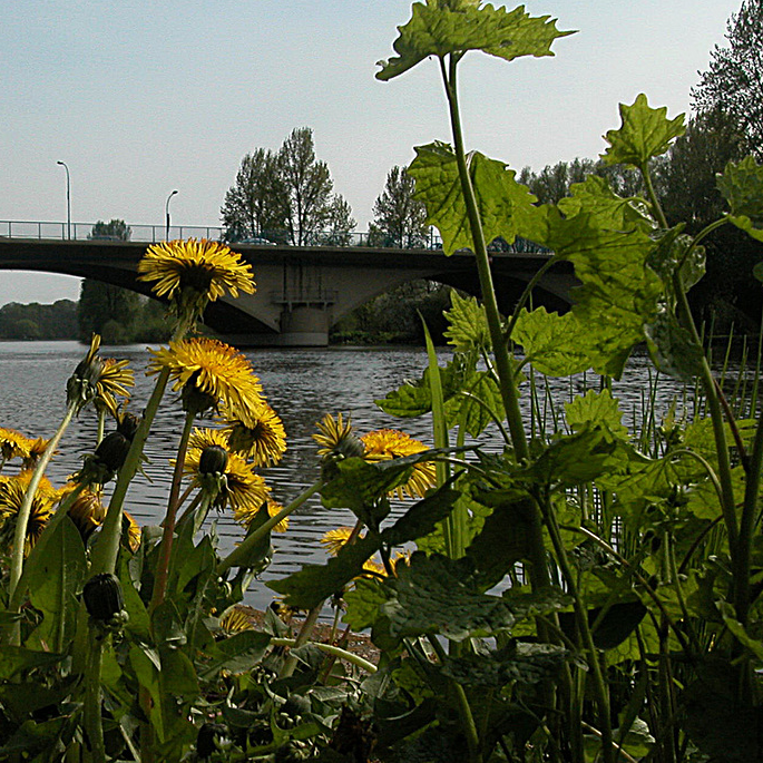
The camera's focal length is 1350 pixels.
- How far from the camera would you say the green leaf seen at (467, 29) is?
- 44.3cm.
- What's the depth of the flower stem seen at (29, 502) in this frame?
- 48.5cm.
